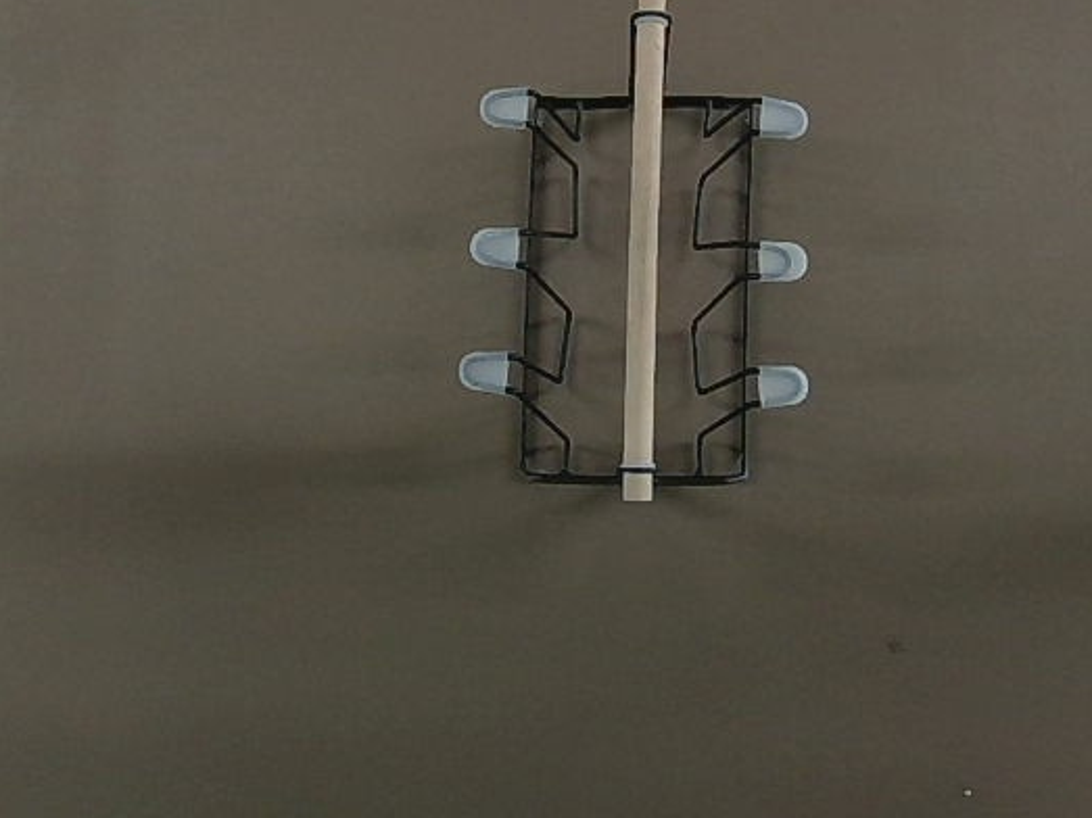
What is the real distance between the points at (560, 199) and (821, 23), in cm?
19.3
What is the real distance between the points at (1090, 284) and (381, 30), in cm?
45.7
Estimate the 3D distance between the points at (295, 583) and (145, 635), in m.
0.093
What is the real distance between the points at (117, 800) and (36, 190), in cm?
35.9
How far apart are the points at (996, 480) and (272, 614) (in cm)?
43.3
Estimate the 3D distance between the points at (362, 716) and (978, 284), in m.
0.442
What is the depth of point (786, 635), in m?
0.838
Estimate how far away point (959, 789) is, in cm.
82.0
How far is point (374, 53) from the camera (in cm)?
87.6
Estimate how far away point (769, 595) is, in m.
0.840
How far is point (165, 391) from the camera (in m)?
0.850
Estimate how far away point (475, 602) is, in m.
0.839
